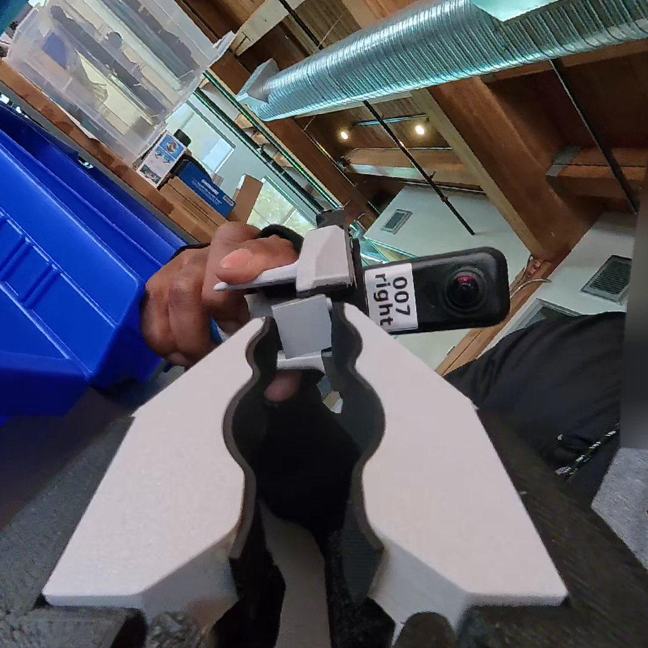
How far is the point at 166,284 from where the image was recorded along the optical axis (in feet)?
0.857

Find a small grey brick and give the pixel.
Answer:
[303,319]

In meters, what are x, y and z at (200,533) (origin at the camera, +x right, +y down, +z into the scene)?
(-0.018, 0.030, 0.068)

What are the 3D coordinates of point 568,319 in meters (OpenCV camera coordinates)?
(0.222, -0.001, 0.465)

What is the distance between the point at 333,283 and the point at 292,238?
0.081m

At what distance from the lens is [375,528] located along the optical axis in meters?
0.070

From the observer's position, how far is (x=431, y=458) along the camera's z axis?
8.3 cm

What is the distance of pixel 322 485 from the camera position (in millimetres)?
409

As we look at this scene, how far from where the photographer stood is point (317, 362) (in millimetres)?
171

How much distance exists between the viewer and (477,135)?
13.426ft

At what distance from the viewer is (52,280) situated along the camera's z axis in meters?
0.248

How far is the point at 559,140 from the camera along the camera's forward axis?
4.312m
